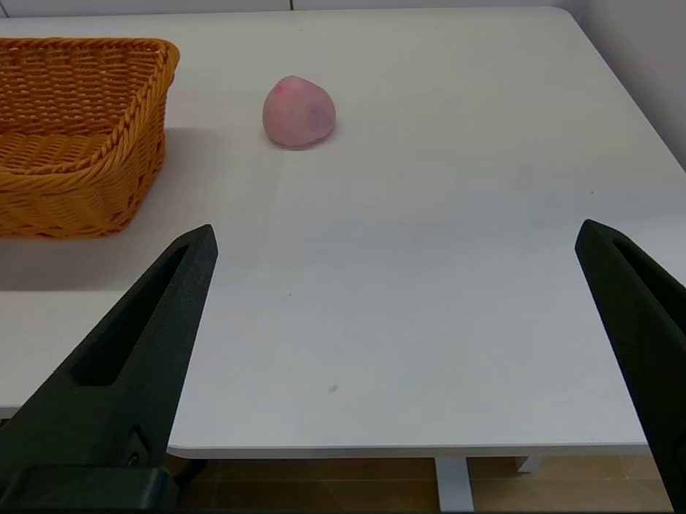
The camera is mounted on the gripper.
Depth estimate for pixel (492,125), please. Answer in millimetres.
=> Roughly 440 millimetres.
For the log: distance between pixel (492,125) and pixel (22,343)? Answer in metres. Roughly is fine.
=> Roughly 0.41 metres.
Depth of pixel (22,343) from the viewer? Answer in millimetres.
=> Roughly 300 millimetres.
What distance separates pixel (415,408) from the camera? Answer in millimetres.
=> Roughly 263 millimetres.
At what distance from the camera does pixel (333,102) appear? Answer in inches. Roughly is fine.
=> Roughly 19 inches.
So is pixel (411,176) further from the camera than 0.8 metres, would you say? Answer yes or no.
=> No.
